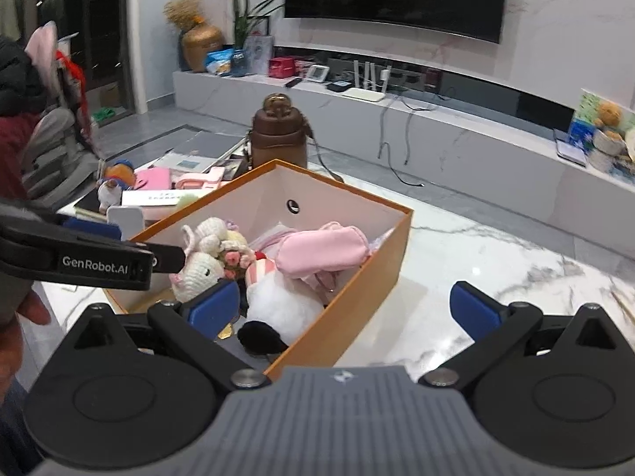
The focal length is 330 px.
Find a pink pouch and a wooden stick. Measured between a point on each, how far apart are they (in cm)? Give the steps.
Pink pouch: at (335, 246), depth ≈ 30.2 cm
Wooden stick: at (618, 300), depth ≈ 39.4 cm
Difference across the image ≈ 48.2 cm
Depth difference = 39.4 - 30.2 = 9.2 cm
Straight-line distance = √(difference across the image² + depth difference²) = √(48.2² + 9.2²) = 49.1 cm
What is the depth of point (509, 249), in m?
0.50
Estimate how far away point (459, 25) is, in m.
1.24
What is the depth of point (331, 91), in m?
1.63
